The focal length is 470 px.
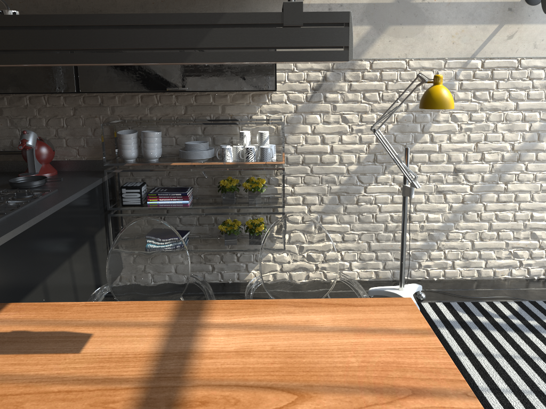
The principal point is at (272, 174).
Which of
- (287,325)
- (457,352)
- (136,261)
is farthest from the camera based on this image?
(457,352)

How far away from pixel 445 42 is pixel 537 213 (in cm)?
152

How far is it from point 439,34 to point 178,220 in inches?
93.4

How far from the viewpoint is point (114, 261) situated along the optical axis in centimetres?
213

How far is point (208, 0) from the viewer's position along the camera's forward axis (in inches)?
131

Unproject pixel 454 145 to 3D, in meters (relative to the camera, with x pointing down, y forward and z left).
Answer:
(-0.22, 3.56, -1.36)

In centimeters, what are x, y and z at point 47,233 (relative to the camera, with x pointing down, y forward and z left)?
(31, 248, 119)

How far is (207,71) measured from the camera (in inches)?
121

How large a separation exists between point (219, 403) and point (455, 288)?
2.83m

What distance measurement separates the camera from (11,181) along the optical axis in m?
3.05

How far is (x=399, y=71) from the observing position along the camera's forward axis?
345 cm

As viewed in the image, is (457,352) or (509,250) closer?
(457,352)

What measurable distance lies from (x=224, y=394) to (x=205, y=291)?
2.70 feet

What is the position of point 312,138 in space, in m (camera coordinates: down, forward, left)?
(-0.27, 3.54, -0.30)

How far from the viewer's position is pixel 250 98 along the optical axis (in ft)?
11.4

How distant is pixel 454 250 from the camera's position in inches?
147

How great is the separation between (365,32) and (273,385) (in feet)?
8.87

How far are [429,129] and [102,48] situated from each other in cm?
286

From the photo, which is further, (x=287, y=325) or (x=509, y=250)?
(x=509, y=250)

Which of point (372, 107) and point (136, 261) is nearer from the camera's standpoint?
point (136, 261)

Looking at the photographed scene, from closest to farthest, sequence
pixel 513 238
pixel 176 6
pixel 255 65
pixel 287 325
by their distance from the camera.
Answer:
pixel 287 325
pixel 255 65
pixel 176 6
pixel 513 238

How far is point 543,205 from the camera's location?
3.65 meters

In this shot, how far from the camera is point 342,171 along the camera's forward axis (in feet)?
11.8
